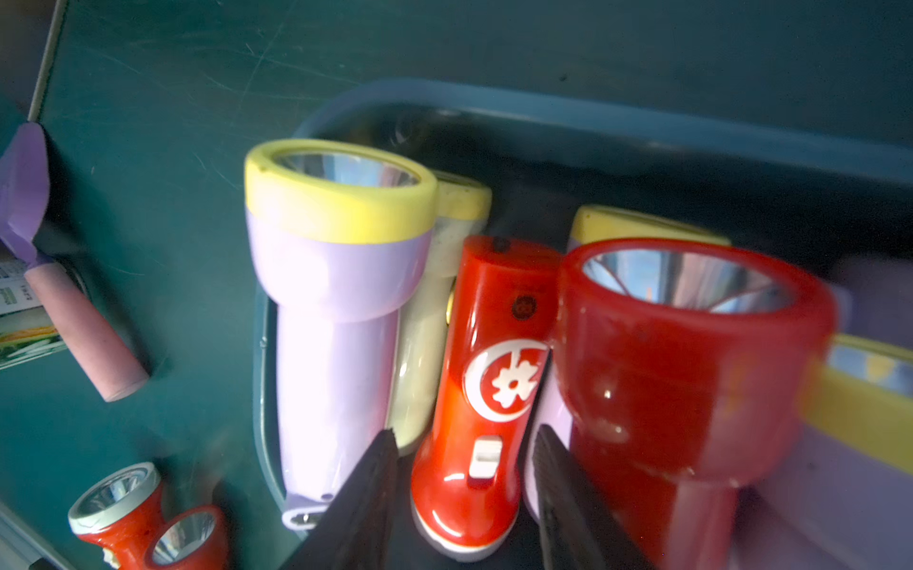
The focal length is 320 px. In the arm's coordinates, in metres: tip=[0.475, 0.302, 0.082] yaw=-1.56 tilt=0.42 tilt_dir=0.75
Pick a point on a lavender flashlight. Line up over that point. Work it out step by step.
Lavender flashlight: pixel (340, 203)
Spot straight below the gripper: (480, 433)
Error right in the image ≈ -0.026 m
Error up in the image ≈ 0.068 m
Image right, in the arm's axes = (cos(yaw), sin(yaw)) = (cos(-1.56), sin(-1.56)) = (0.011, -1.000)
Image up, in the arm's axes = (-sin(yaw), cos(yaw)) = (1.000, 0.011)
Move = error right · image right + error up · image up = -0.026 · (0.011, -1.000) + 0.068 · (1.000, 0.011) = (0.068, 0.027) m
Target = tip + move = (0.475, 0.302) + (0.068, 0.027) = (0.543, 0.329) m
Length of the move = √(0.068² + 0.027²) = 0.073 m
Lined up already (within 0.02 m)? 0.073 ≥ 0.02, so no
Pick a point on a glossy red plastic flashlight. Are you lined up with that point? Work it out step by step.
Glossy red plastic flashlight: pixel (467, 485)
Spot straight below the gripper: (480, 433)
Error right in the image ≈ -0.004 m
Error up in the image ≈ -0.020 m
Image right, in the arm's axes = (cos(yaw), sin(yaw)) = (cos(-1.56), sin(-1.56)) = (0.011, -1.000)
Image up, in the arm's axes = (-sin(yaw), cos(yaw)) = (1.000, 0.011)
Move = error right · image right + error up · image up = -0.004 · (0.011, -1.000) + (-0.020) · (1.000, 0.011) = (-0.020, 0.004) m
Target = tip + move = (0.475, 0.302) + (-0.020, 0.004) = (0.455, 0.306) m
Length of the move = √((-0.020)² + 0.004²) = 0.02040 m
Lined up (within 0.02 m)? 0.02040 ≥ 0.02, so no
